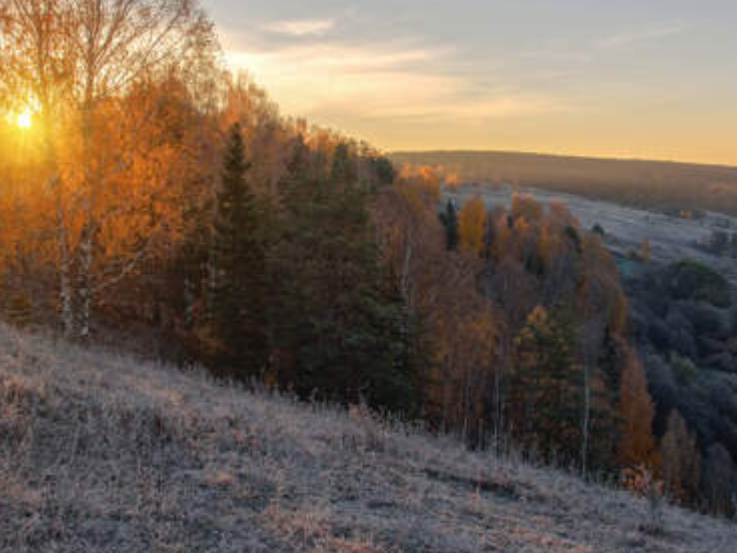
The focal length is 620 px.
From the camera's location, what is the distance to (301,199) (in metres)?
21.9

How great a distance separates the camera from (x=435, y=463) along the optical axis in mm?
8211

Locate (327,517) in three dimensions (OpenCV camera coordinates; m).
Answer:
(-0.33, 2.04, 5.45)

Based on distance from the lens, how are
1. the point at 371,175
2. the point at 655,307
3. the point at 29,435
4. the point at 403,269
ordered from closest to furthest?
the point at 29,435 → the point at 403,269 → the point at 371,175 → the point at 655,307

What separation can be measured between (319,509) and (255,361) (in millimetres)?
15439

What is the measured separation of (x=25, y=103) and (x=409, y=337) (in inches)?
491

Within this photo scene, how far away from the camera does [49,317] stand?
800 inches

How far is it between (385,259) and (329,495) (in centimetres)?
1529

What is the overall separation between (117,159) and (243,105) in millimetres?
36961

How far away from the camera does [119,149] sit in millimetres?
12832

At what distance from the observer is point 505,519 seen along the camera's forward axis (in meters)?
6.39

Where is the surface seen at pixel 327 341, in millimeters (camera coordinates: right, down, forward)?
(-1211, 1940, 19120)

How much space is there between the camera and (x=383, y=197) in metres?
36.4

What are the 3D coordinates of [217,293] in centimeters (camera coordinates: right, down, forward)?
(-501, 51, 2106)

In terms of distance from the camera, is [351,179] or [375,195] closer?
[351,179]

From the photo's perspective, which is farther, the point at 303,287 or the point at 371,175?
the point at 371,175

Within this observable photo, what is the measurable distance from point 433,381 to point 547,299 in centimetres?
2763

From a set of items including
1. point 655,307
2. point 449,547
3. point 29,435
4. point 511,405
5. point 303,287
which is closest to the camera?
point 449,547

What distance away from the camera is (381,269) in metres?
19.7

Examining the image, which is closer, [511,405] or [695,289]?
[511,405]

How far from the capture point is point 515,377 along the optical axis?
28269 millimetres

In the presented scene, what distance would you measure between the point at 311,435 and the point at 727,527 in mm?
5885

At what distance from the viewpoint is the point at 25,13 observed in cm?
1221
